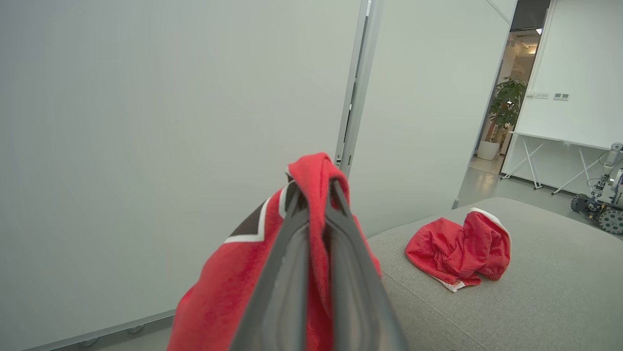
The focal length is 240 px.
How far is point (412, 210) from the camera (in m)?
1.18
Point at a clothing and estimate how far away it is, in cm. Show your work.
Location: (455, 251)
Edge pixels: (416, 265), (509, 236)
Apparent size = sqrt((509 - 416)**2 + (265 - 236)**2) = 97 px
Real size ~ 19.3 cm
Depth = focal length * real size / apparent size = 240 * 19.3 / 97 = 47.8 cm
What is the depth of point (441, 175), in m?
1.24
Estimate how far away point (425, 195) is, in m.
1.21
